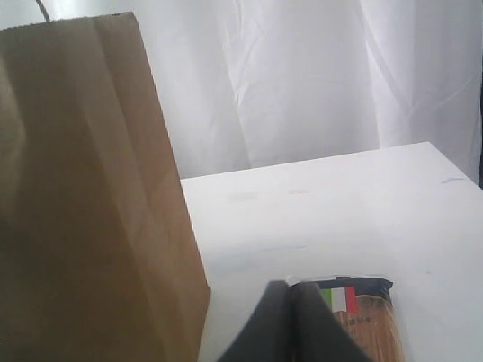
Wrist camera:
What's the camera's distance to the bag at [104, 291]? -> About 26.4cm from the camera.
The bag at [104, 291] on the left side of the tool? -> yes
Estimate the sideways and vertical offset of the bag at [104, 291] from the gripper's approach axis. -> Move 10.7cm to the left and 7.1cm down.
